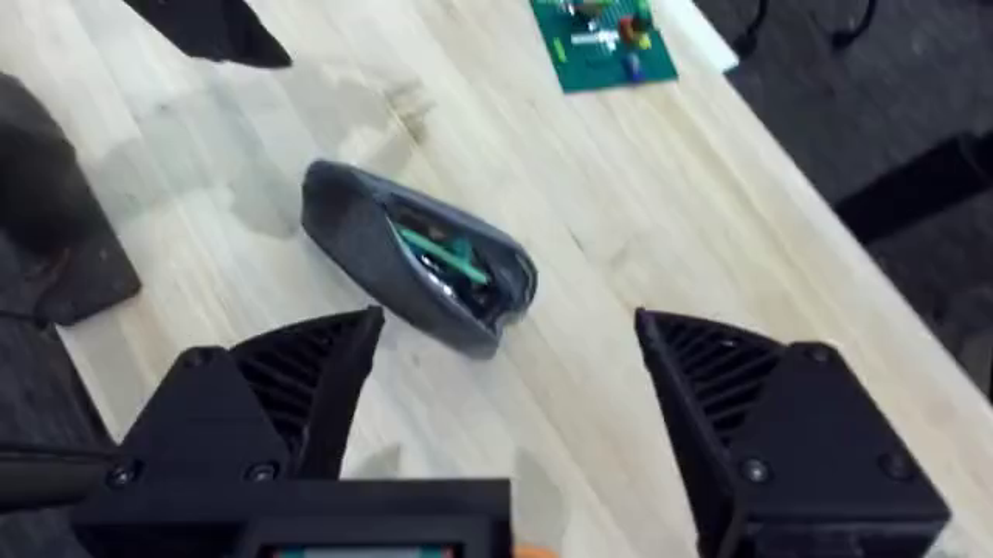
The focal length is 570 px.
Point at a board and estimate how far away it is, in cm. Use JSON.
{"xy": [604, 30], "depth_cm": 70.8}
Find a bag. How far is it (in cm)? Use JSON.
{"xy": [419, 272], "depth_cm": 46.3}
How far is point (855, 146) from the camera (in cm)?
203.3
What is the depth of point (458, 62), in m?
0.653
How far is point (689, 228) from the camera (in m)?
0.644
